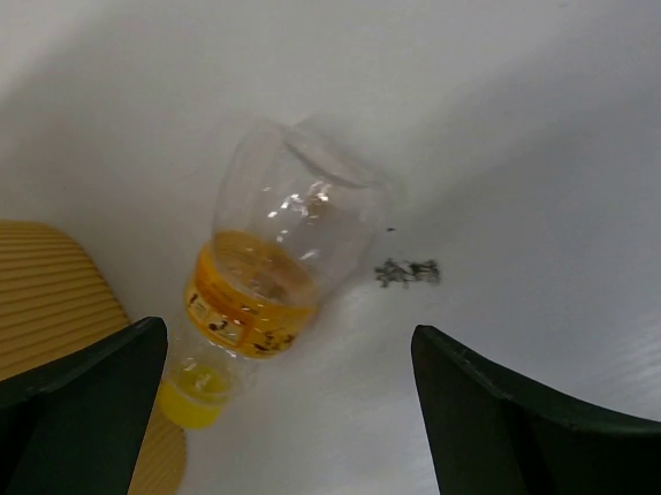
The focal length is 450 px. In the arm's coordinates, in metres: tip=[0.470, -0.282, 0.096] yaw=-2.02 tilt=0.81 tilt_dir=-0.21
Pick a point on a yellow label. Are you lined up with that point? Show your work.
Yellow label: pixel (257, 322)
Going straight down, the gripper lands at: (320, 307)
Gap right in the picture ≈ -0.018 m
Gap up in the picture ≈ -0.003 m
Picture right, in the arm's axes = (cos(yaw), sin(yaw)) = (cos(-2.02), sin(-2.02)) = (-0.434, -0.901)
Picture up, in the arm's axes = (-sin(yaw), cos(yaw)) = (0.901, -0.434)
Move = gap right × picture right + gap up × picture up = -0.018 × (-0.434, -0.901) + (-0.003) × (0.901, -0.434) = (0.005, 0.018) m
Goal = tip + move = (0.470, -0.282) + (0.005, 0.018) = (0.475, -0.264) m
Distance to move = √(0.005² + 0.018²) = 0.019 m
Lined up (within 0.02 m)? 0.019 < 0.02, so yes
